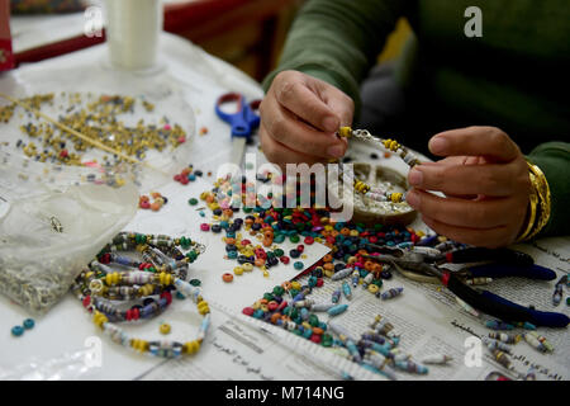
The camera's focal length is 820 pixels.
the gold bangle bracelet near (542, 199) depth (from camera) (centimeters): 57.6
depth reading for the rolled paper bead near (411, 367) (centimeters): 49.7
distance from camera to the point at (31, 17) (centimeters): 86.1
